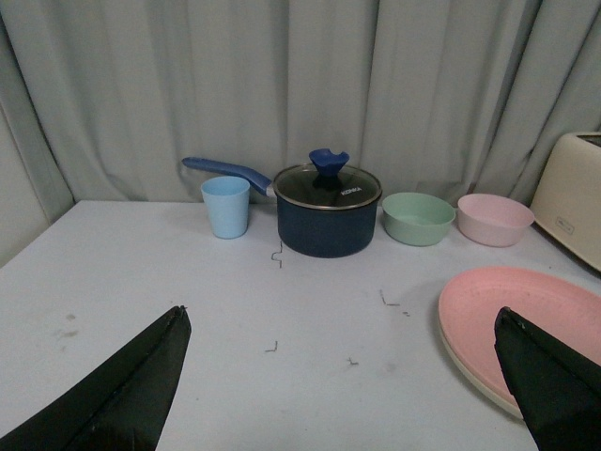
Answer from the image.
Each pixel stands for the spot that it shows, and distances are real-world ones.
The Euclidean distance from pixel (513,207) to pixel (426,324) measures 35 centimetres.
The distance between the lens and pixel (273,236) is 63 centimetres.
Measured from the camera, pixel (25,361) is 40 centimetres away.
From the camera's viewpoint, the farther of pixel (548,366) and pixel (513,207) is pixel (513,207).
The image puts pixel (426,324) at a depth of 45 centimetres.
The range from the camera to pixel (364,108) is 60 centimetres.
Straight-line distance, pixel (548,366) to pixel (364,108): 57 centimetres.
